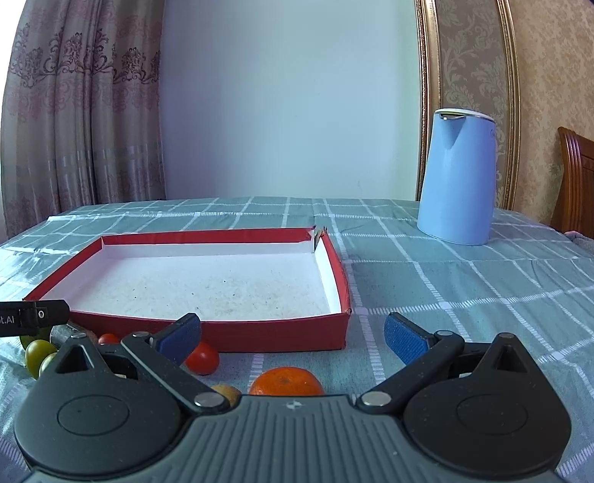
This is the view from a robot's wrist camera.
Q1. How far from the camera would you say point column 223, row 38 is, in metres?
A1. 1.050 metres

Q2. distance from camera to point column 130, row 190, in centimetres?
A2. 119.4 centimetres

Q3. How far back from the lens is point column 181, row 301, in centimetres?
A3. 26.7 centimetres

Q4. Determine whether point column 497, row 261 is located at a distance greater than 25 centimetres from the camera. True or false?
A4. true

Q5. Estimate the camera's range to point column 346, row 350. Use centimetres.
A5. 21.0 centimetres

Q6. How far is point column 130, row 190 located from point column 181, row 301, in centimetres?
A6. 119.3 centimetres

